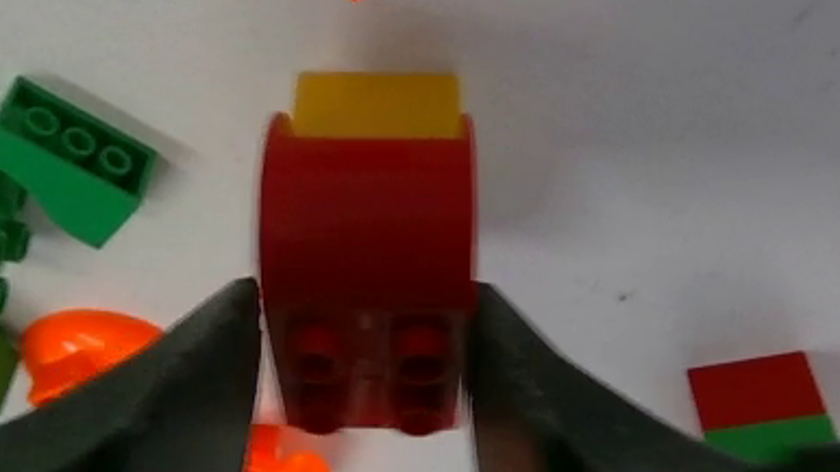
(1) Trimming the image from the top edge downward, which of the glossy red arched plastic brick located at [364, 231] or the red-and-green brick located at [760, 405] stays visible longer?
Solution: the red-and-green brick
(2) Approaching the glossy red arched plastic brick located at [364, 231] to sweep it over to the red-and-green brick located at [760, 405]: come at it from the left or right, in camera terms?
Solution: left
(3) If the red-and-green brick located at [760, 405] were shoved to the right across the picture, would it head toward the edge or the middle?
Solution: the edge
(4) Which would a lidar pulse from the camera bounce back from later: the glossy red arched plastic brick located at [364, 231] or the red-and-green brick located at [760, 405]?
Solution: the red-and-green brick
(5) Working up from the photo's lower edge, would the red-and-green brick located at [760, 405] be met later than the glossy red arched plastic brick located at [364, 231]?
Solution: no
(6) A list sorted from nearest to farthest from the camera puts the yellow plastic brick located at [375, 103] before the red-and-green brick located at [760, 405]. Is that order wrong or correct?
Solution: correct
